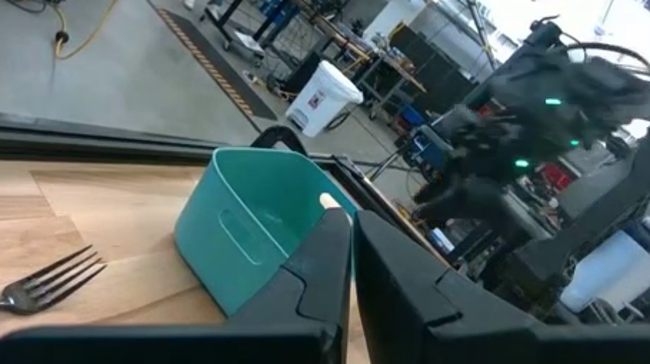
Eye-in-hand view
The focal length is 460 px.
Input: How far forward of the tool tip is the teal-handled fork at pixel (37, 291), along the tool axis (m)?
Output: Approx. 0.116 m.
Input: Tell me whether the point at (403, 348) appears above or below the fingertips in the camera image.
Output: In the camera image, the point at (403, 348) is below the fingertips.
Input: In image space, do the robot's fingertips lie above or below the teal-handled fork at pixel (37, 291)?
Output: In the camera image, the robot's fingertips are above the teal-handled fork at pixel (37, 291).
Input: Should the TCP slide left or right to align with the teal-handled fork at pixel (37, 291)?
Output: Looks like left.
